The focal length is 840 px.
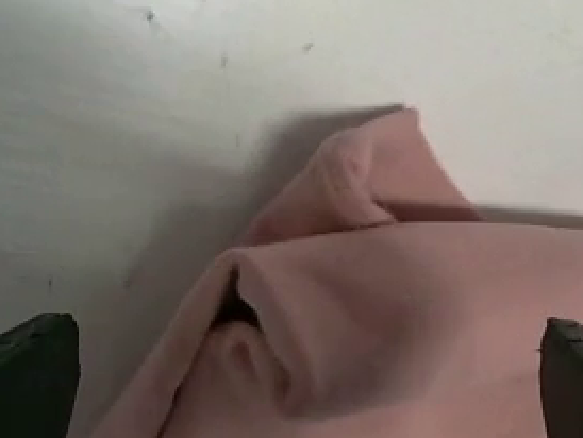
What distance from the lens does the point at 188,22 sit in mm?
178

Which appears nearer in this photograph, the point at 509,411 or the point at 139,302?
the point at 139,302

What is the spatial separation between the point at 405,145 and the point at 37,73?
8.6 cm

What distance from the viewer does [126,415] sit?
186 mm

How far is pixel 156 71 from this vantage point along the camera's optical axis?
0.179 meters

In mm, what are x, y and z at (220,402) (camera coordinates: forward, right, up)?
(191, -16, -42)

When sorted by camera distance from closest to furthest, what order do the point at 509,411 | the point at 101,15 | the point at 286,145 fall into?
the point at 101,15 → the point at 286,145 → the point at 509,411

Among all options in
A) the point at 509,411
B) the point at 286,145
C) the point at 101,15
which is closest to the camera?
the point at 101,15

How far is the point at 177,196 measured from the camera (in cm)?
19.3

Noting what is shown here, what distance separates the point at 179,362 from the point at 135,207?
0.118ft

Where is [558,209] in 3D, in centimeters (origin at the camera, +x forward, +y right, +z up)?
(24.8, 8.0, 0.3)

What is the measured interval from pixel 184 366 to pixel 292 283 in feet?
0.100

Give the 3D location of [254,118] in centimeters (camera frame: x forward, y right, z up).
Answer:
(19.3, -0.8, 2.3)

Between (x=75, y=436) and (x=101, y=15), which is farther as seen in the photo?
(x=75, y=436)

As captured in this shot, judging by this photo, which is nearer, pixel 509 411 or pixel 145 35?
pixel 145 35

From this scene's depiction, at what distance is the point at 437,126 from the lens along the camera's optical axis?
0.710 feet

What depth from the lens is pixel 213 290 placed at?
7.20 inches

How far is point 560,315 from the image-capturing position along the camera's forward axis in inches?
8.71

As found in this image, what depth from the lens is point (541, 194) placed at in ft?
0.796

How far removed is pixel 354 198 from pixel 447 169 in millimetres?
43

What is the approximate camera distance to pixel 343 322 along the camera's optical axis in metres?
0.191

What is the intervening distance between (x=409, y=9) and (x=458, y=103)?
0.030 metres

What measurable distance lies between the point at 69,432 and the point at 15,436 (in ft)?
0.271
